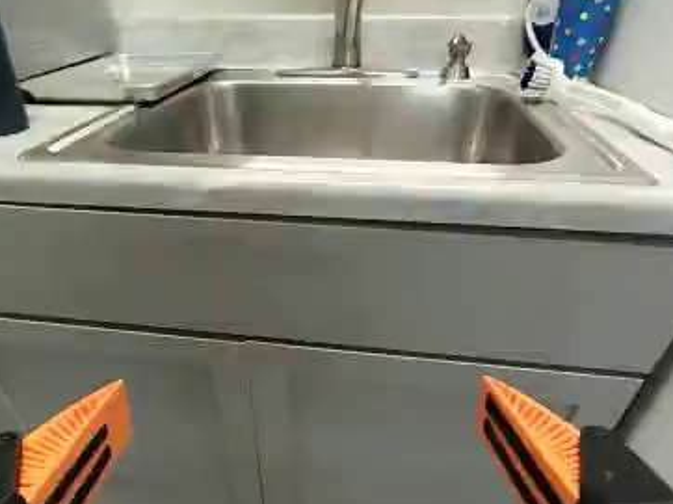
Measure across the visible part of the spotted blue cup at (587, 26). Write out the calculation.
Real size ≈ 7.9 cm
Edge pixels: (558, 19), (610, 32)
Size in the image = √((610 - 558)² + (32 - 19)²) = 54 px
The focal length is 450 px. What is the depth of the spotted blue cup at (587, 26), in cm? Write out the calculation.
Distance = focal length × real size / size in the image = 450 × 7.9 / 54 = 65.8 cm
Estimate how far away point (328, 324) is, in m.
0.500
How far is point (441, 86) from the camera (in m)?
0.761
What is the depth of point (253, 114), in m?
0.834
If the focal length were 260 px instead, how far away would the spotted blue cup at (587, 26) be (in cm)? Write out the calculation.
Distance = focal length × real size / size in the image = 260 × 7.9 / 54 = 38.0 cm
